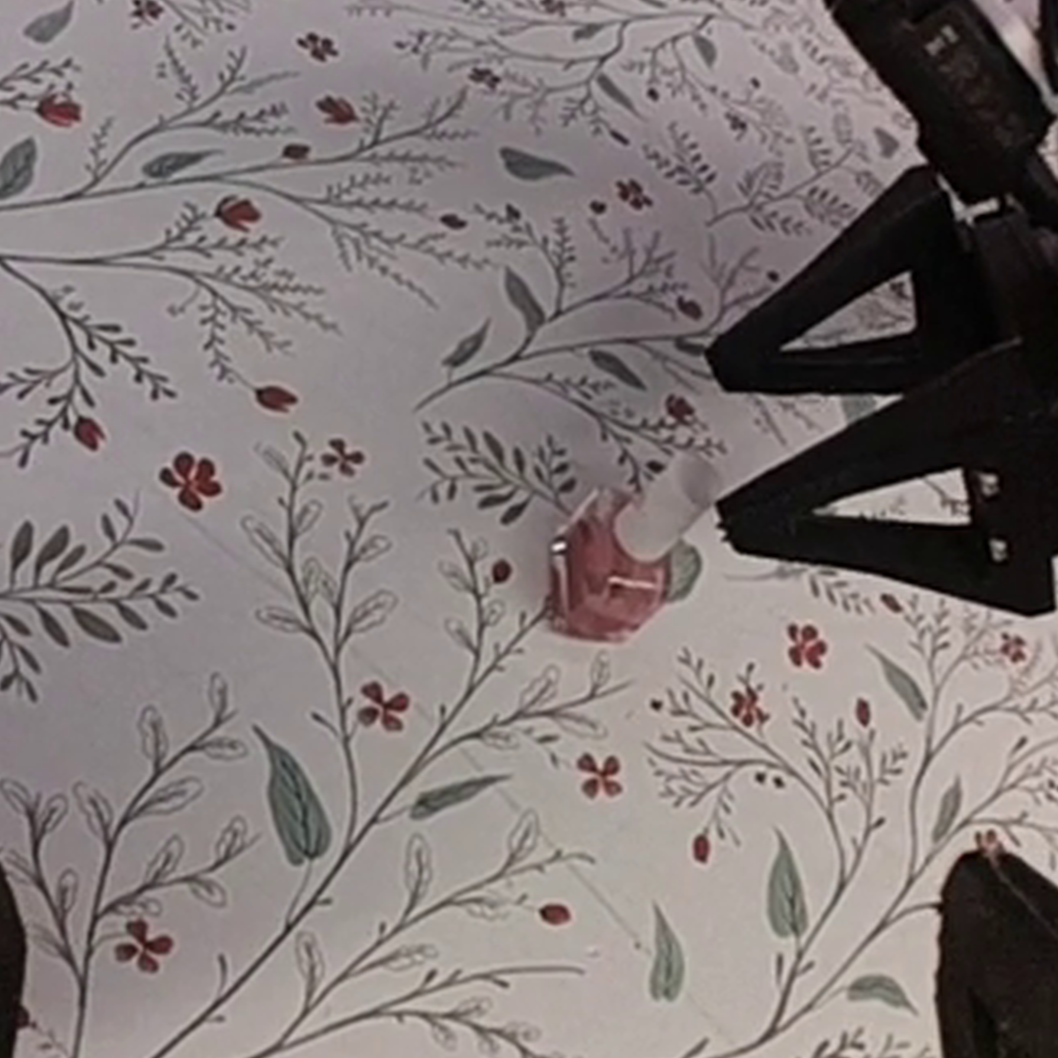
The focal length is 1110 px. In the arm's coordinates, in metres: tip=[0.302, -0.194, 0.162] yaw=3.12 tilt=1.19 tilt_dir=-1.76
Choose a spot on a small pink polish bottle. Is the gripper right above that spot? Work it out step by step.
Small pink polish bottle: pixel (608, 563)
Where the gripper would land: (196, 1049)
Offset right in the picture ≈ 0.089 m
Offset up in the picture ≈ 0.129 m
Picture right, in the arm's axes = (cos(yaw), sin(yaw)) = (cos(3.12), sin(3.12)) = (-1.000, 0.022)
Picture up, in the arm's axes = (-sin(yaw), cos(yaw)) = (-0.022, -1.000)
Move = offset right × picture right + offset up × picture up = 0.089 × (-1.000, 0.022) + 0.129 × (-0.022, -1.000) = (-0.092, -0.127) m
Goal = tip + move = (0.302, -0.194) + (-0.092, -0.127) = (0.210, -0.321) m
Distance to move = √((-0.092)² + (-0.127)²) = 0.157 m
Lined up (within 0.02 m)? 0.157 ≥ 0.02, so no
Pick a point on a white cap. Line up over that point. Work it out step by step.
White cap: pixel (683, 491)
Where the gripper would land: (196, 1049)
Offset right in the picture ≈ 0.100 m
Offset up in the picture ≈ 0.140 m
Picture right, in the arm's axes = (cos(yaw), sin(yaw)) = (cos(3.12), sin(3.12)) = (-1.000, 0.022)
Picture up, in the arm's axes = (-sin(yaw), cos(yaw)) = (-0.022, -1.000)
Move = offset right × picture right + offset up × picture up = 0.100 × (-1.000, 0.022) + 0.140 × (-0.022, -1.000) = (-0.103, -0.138) m
Goal = tip + move = (0.302, -0.194) + (-0.103, -0.138) = (0.199, -0.332) m
Distance to move = √((-0.103)² + (-0.138)²) = 0.172 m
Lined up already (within 0.02 m)? 0.172 ≥ 0.02, so no
